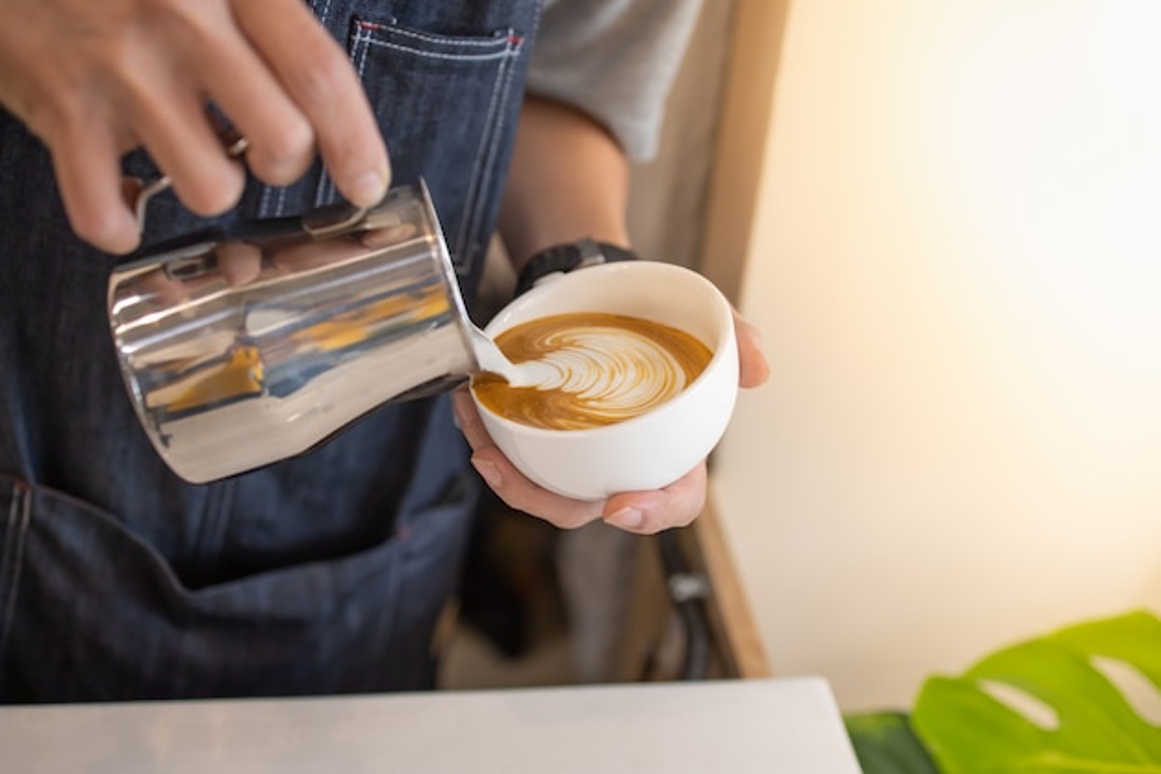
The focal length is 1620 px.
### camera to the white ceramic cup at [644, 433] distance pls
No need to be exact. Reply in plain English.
Approximately 546 millimetres.

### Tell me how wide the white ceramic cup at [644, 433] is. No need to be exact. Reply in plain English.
It's about 89 millimetres across.

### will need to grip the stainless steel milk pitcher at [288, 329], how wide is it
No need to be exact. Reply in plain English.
The stainless steel milk pitcher at [288, 329]: about 73 millimetres.

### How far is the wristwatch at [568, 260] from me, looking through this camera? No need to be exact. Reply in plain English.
Around 676 millimetres.

